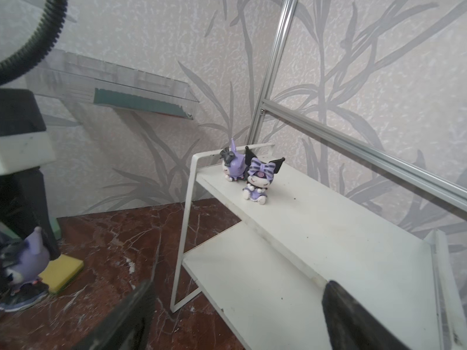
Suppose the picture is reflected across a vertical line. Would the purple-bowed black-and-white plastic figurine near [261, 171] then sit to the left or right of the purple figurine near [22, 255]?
left
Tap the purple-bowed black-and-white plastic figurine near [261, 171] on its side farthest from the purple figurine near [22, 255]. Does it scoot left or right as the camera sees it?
left
